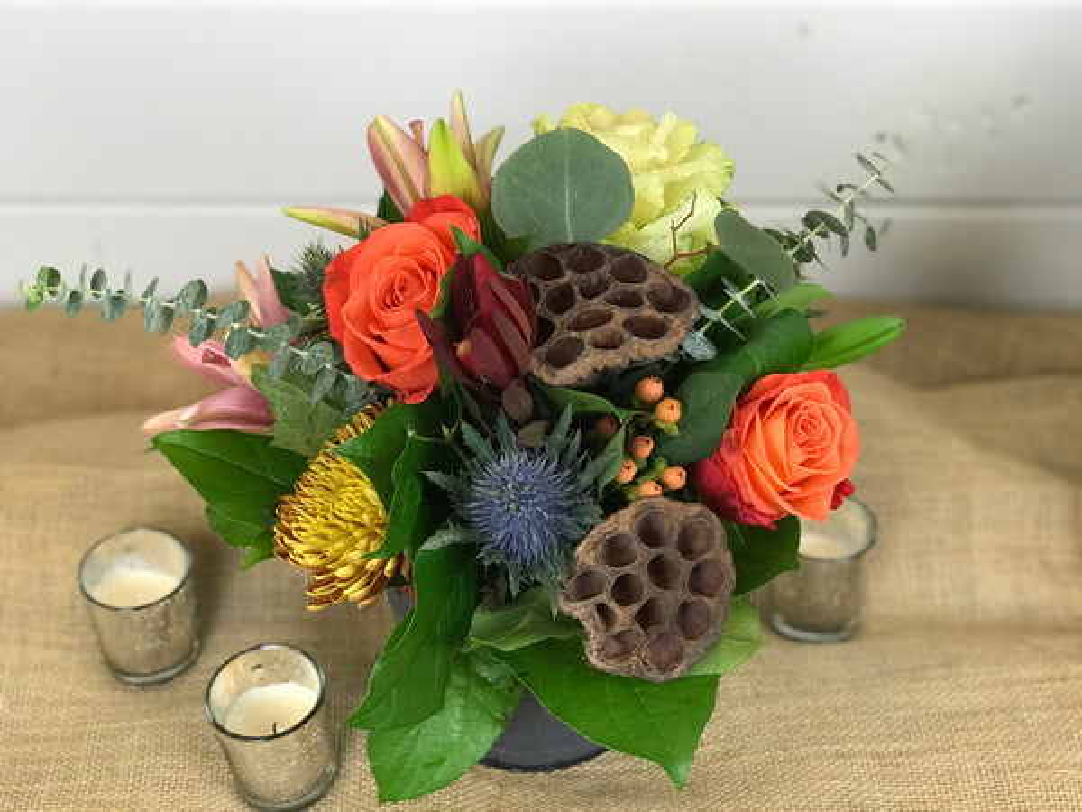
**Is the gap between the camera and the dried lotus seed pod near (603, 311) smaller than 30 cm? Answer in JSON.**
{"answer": false}

